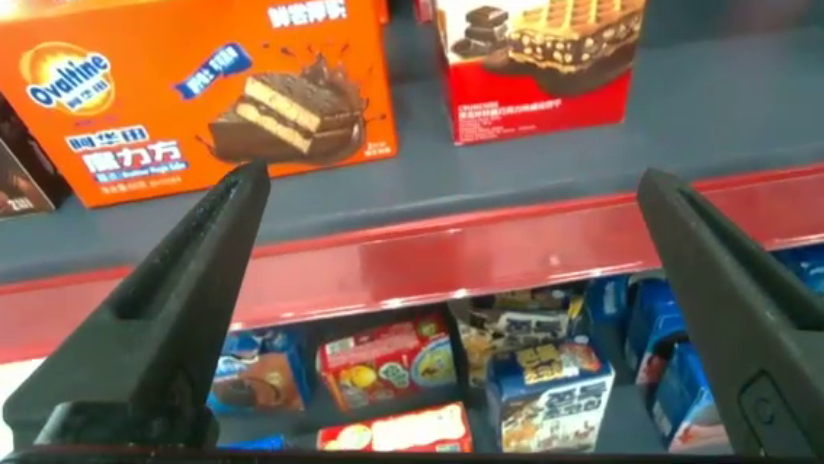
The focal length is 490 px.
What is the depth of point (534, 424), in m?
0.45
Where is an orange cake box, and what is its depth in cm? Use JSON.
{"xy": [175, 76], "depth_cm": 22.0}
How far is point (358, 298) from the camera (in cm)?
22.7
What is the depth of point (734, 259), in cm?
9.2
